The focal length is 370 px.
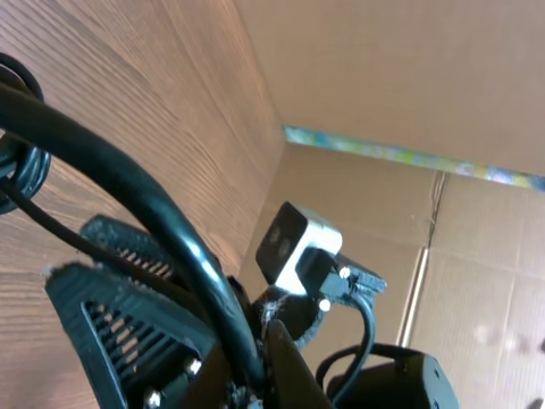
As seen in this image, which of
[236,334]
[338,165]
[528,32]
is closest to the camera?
[236,334]

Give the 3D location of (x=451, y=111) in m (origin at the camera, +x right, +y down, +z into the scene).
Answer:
(0.359, -0.186, 0.750)

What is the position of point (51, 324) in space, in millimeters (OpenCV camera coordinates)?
(-272, 148, 443)

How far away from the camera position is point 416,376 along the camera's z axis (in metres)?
0.192

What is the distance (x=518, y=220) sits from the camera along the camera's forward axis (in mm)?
875

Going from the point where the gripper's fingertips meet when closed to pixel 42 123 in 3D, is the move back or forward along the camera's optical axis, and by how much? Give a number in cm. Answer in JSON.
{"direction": "back", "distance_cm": 4.2}

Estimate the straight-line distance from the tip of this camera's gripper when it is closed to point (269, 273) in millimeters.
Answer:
102

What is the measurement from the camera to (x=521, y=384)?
772 millimetres

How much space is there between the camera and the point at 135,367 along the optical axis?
14.8 centimetres

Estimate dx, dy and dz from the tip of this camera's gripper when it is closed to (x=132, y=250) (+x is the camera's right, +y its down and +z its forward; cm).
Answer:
(-7.1, -0.9, 9.9)

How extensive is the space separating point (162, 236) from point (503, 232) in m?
0.988

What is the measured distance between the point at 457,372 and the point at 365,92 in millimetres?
634

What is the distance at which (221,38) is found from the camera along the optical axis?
2.123 ft

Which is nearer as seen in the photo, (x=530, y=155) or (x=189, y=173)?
(x=189, y=173)

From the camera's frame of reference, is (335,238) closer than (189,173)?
Yes

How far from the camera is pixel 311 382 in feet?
0.205

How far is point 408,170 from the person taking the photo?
979 millimetres

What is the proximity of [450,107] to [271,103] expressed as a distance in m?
0.404

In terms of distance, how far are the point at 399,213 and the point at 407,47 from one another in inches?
17.19

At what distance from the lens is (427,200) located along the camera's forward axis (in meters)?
0.941

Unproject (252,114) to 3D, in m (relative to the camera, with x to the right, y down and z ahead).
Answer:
(-0.046, -0.204, 0.835)

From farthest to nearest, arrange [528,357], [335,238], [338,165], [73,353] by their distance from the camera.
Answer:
[338,165], [528,357], [73,353], [335,238]

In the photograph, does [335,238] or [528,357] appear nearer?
[335,238]

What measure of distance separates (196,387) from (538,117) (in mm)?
823

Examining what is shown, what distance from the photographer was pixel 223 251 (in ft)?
2.834

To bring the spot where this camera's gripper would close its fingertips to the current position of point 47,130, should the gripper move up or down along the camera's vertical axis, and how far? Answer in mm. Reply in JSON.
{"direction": "up", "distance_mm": 45}

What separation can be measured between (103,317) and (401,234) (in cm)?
87.6
